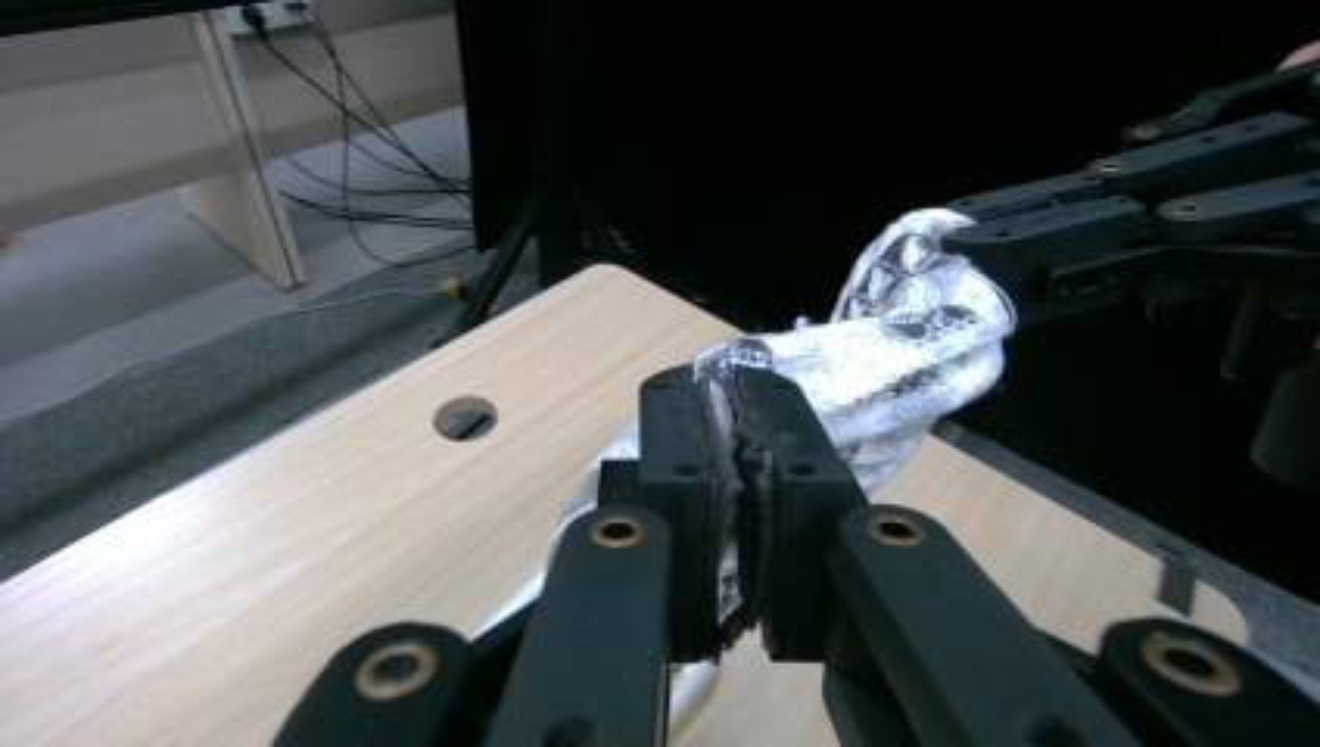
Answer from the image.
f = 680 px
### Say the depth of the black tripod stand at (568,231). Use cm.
155.8 centimetres.

